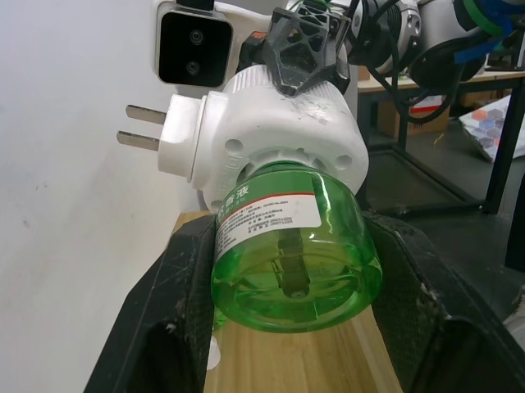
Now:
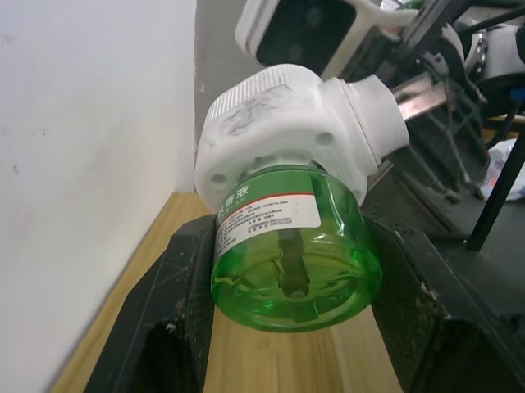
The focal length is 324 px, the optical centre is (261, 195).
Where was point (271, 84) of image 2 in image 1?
moved
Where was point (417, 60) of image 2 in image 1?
moved
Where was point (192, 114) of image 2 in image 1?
hidden
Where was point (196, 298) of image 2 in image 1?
on the gripper
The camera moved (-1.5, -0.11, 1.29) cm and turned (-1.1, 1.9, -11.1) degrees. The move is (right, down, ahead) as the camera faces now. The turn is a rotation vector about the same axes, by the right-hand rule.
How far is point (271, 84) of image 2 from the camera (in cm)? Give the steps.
Match in image 1: it moved, so can't triangulate
Depth ≈ 10.3 cm
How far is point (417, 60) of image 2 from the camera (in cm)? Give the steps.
Match in image 1: it moved, so can't triangulate
Depth ≈ 12.3 cm
